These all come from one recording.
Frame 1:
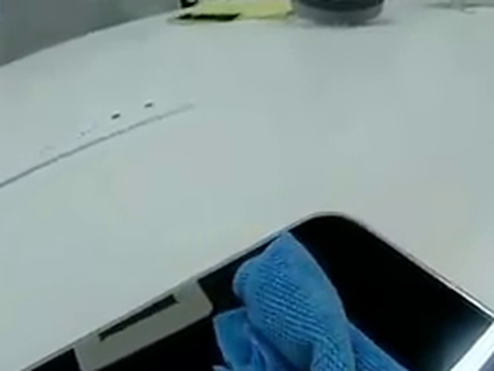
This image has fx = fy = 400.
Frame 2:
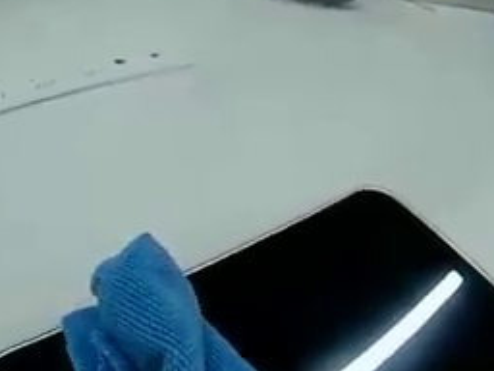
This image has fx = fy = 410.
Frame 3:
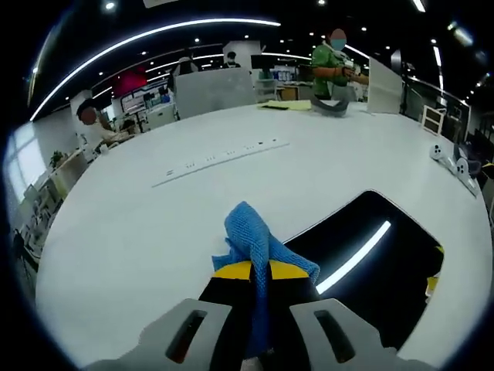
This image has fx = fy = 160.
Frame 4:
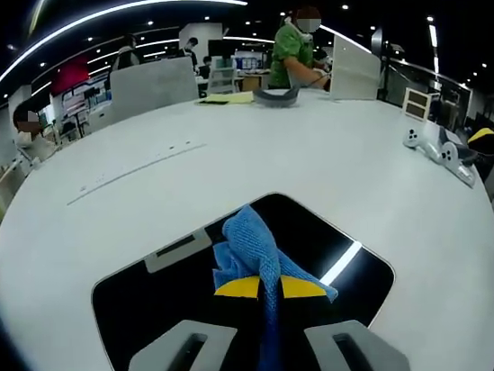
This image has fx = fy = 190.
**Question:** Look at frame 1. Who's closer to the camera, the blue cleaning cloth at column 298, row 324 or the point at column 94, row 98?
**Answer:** blue cleaning cloth at column 298, row 324

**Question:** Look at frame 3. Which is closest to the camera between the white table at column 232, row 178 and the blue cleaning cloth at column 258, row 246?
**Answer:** blue cleaning cloth

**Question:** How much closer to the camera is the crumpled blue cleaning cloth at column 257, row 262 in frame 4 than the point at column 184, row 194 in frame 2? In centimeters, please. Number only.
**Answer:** 10.4

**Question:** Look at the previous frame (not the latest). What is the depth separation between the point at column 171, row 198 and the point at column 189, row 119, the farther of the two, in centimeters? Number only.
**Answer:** 48.9

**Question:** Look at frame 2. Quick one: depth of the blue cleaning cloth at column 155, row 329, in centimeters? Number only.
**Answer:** 11.1

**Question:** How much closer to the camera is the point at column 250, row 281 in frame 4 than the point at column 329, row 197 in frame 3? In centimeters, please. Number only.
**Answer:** 10.4

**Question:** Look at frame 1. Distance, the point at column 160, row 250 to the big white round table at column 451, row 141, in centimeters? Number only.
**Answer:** 21.5

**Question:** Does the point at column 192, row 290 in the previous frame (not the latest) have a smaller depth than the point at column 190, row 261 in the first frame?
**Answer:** yes

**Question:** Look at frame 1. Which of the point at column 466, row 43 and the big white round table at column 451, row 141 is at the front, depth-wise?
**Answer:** big white round table at column 451, row 141

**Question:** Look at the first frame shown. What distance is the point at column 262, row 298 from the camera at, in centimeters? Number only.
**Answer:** 12.6

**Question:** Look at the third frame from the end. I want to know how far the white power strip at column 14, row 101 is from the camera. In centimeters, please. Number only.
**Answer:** 27.4

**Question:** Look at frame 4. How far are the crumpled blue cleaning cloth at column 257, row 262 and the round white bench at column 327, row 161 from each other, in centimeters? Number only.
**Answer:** 22.7

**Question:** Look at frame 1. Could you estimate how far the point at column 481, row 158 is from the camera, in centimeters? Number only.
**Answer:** 24.0

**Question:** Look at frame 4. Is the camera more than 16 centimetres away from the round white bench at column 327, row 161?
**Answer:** yes

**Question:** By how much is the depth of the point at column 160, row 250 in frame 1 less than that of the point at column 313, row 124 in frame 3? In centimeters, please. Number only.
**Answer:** 26.0

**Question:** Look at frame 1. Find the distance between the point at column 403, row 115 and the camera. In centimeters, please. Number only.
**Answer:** 30.4

